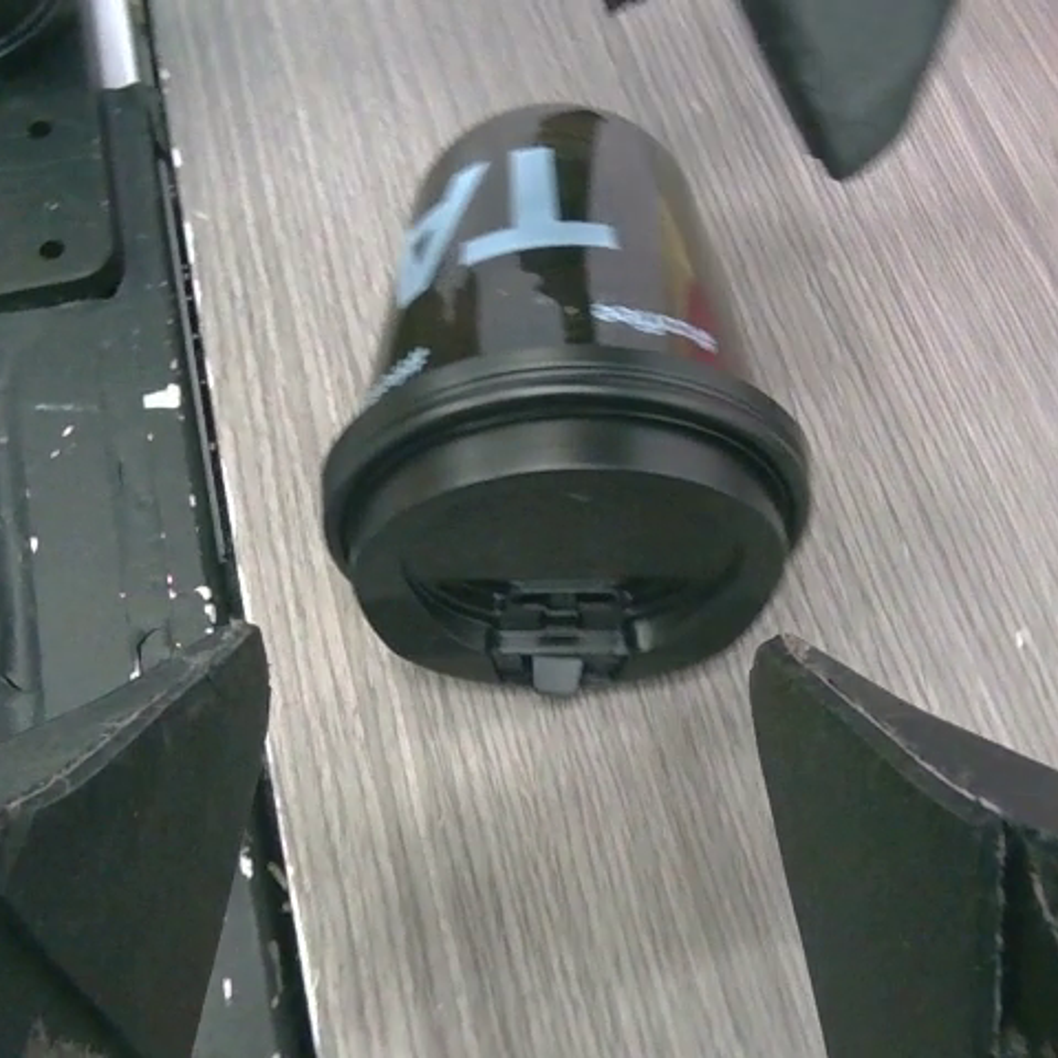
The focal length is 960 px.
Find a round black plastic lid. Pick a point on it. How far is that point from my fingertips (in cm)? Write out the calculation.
Where the fingertips would meet: pixel (506, 657), depth ≈ 14.9 cm
Round black plastic lid: pixel (567, 505), depth ≈ 15.4 cm
Forward = object depth − fingertip depth = 15.4 − 14.9 = 0.5 cm
Right of the fingertips ≈ 1.0 cm
Down from the fingertips ≈ -2.4 cm
Distance = √(forward² + right² + down²) = √(0.5² + 1.0² + (-2.4)²) = 2.6 cm
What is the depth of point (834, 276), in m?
0.257
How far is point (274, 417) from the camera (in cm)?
23.7
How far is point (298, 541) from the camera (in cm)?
22.5
